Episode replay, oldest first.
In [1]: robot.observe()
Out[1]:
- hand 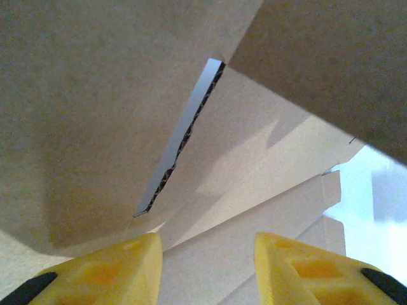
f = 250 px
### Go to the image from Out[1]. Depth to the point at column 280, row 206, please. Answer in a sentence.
The point at column 280, row 206 has a depth from the camera of 9.0 inches.

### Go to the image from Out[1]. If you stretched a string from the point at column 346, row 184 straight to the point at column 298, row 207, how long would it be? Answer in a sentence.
The distance separating the point at column 346, row 184 and the point at column 298, row 207 is roughly 7.3 inches.

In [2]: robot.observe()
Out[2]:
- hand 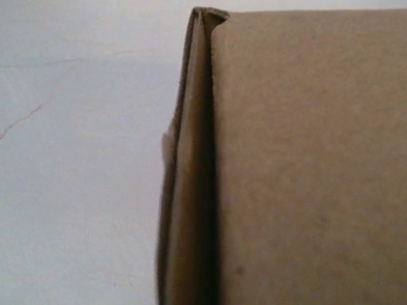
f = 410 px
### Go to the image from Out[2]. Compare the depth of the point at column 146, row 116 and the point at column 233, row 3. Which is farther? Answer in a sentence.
Of the two, the point at column 146, row 116 and the point at column 233, row 3, the farther is the point at column 233, row 3.

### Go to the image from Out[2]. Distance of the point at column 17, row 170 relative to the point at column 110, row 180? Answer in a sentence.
Taking depth into account, the point at column 110, row 180 and the point at column 17, row 170 are 2.6 inches apart.

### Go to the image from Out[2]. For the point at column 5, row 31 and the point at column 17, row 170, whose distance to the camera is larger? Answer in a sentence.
For the point at column 5, row 31 versus the point at column 17, row 170, the deeper object is the point at column 5, row 31.

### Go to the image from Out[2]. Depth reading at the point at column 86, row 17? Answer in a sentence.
The camera is separated from the point at column 86, row 17 by 17.0 inches.

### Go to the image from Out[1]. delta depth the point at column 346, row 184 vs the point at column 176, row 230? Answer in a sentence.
The camera's distance to the point at column 346, row 184 is greater than its distance to the point at column 176, row 230 by 10.2 inches.

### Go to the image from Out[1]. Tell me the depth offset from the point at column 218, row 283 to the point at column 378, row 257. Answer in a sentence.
The depth of the point at column 378, row 257 minus the depth of the point at column 218, row 283 comes out to 14.8 inches.

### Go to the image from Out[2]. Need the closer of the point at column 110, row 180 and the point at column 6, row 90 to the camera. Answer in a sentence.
Of the point at column 110, row 180 and the point at column 6, row 90, nearest the camera position is the point at column 110, row 180.

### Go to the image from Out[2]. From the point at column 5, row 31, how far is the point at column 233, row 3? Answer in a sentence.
Going straight from the point at column 5, row 31 to the point at column 233, row 3 covers 9.3 inches.

